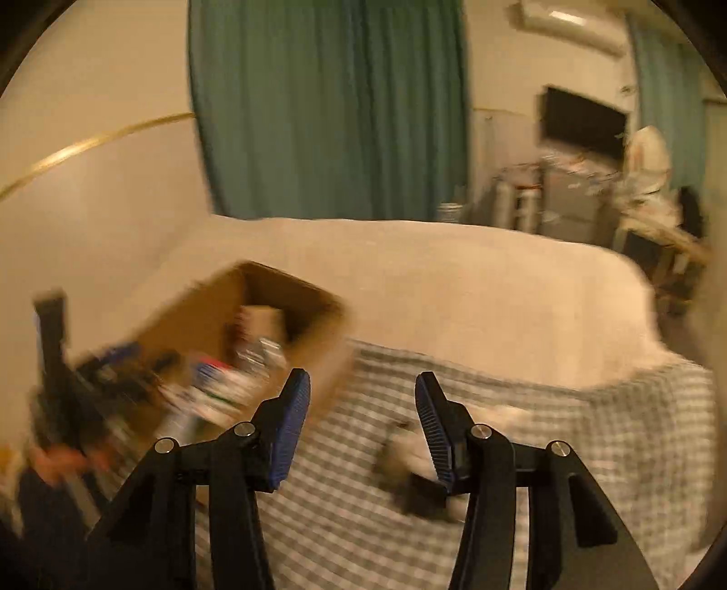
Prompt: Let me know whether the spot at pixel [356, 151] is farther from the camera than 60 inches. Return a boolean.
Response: true

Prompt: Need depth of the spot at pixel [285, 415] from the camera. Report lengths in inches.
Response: That's 3.5 inches.

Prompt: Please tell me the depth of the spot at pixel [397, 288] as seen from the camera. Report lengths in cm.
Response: It's roughly 47.0 centimeters from the lens.

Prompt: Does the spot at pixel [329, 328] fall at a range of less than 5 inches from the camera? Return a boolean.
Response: false

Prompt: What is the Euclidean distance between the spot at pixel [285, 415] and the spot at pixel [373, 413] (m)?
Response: Best guess: 0.271 meters.

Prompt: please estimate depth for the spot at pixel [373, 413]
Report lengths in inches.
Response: Depth: 13.4 inches.

